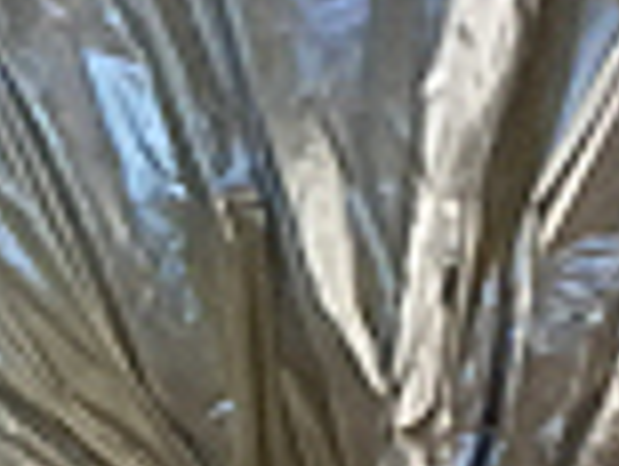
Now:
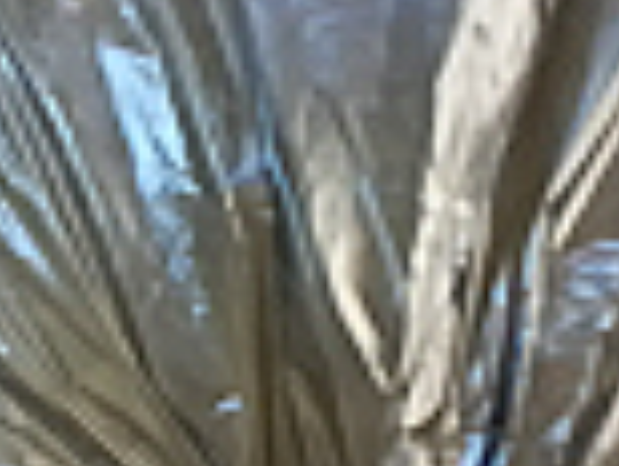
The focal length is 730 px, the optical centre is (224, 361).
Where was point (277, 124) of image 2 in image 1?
[262, 126]
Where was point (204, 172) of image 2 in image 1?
[197, 179]
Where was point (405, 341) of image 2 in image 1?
[398, 341]
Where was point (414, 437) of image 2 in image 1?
[406, 437]
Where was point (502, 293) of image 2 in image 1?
[492, 291]
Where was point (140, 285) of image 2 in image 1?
[132, 291]
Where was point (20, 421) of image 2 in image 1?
[12, 429]
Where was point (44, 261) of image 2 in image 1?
[36, 269]
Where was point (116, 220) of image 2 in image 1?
[107, 228]
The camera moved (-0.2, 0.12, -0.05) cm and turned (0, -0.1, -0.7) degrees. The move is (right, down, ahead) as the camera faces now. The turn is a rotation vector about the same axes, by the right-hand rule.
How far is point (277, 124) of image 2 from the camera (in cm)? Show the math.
Same point in image 1: (262, 126)
Lens distortion: small
Corrected for the turn = (262, 126) rotated by (0, 0.1, 0.7) degrees = (266, 126)
Shift in x = 266 − 277 = -11 px
Pixels from centre = 266 − 224 = 42 px
Depth = (focal length × move right − pixels from centre × move ahead) ÷ shift = (730 × (-0.2) − 42 × (-0.05)) ÷ (-11) = (-146 − (-2.1)) ÷ (-11) = -143.9 ÷ (-11) = 13.1 cm
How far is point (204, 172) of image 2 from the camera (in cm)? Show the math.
Same point in image 1: (197, 179)
Lens distortion: small
Corrected for the turn = (197, 179) rotated by (0, 0.1, 0.7) degrees = (201, 179)
Shift in y = 179 − 172 = 7 px, too small to triangulate
Depth by eye ≈ 12.8 cm
